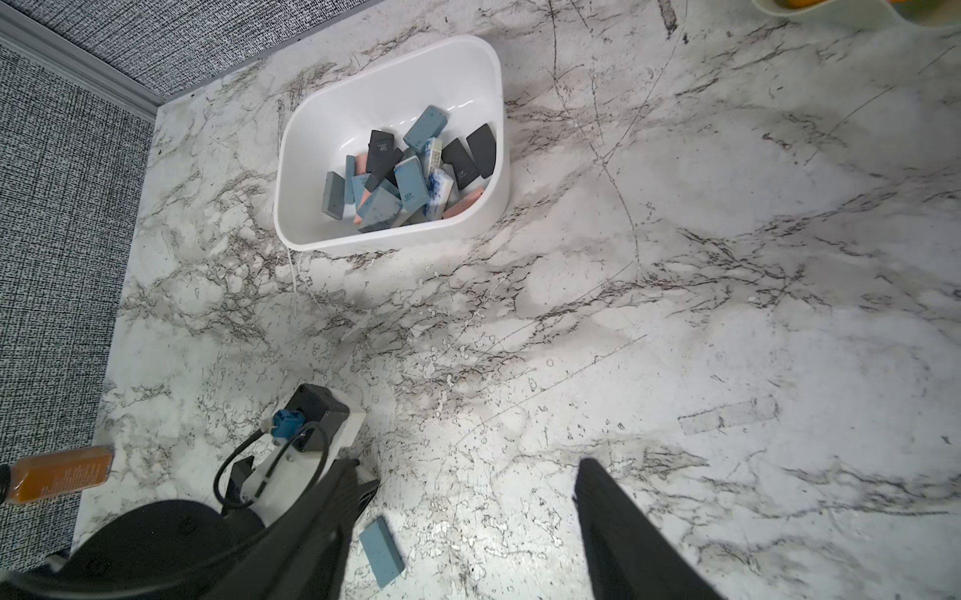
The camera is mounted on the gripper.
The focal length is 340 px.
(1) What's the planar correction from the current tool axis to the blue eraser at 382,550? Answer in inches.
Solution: left: 3.0; down: 9.3
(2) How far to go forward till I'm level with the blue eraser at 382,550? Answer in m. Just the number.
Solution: 0.107
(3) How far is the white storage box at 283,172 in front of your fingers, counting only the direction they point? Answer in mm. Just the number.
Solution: 311
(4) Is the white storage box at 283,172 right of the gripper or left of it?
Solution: left
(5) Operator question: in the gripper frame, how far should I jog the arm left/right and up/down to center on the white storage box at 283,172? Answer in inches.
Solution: left: 7.9; up: 1.3
